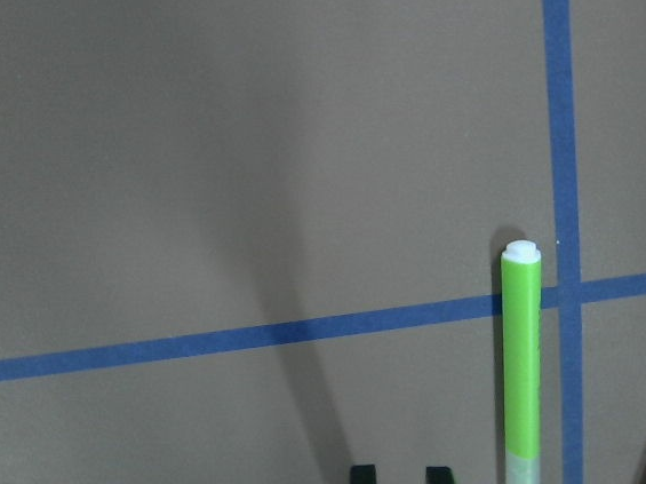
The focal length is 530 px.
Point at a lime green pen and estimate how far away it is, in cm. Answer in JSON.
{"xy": [520, 258], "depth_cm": 21.3}
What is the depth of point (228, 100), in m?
0.205
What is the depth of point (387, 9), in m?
0.198
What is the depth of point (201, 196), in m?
0.214
